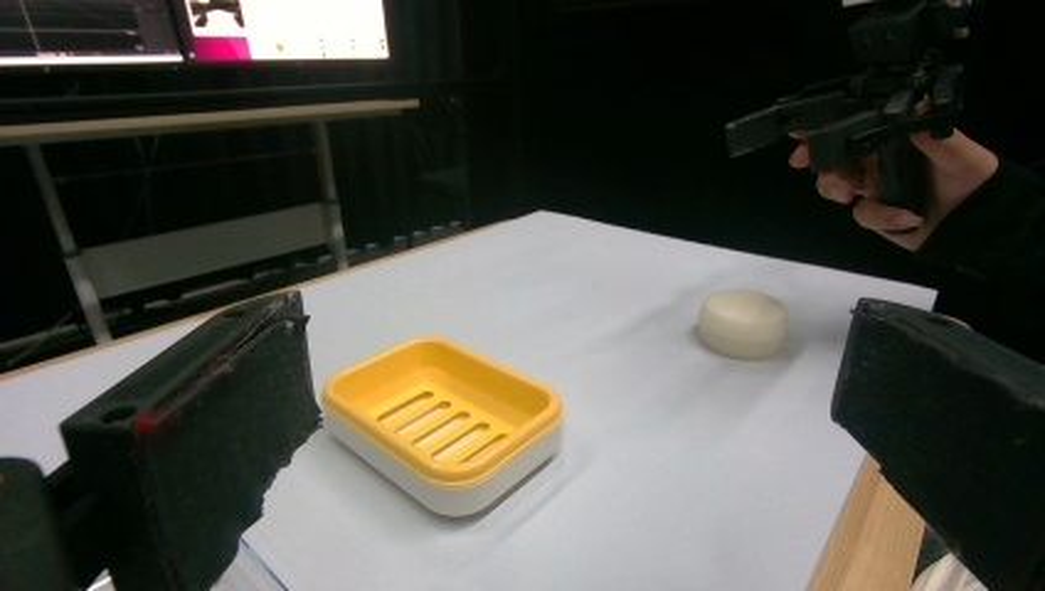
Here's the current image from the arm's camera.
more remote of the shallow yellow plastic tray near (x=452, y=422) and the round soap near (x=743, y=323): the round soap
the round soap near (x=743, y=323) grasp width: 2.4 inches
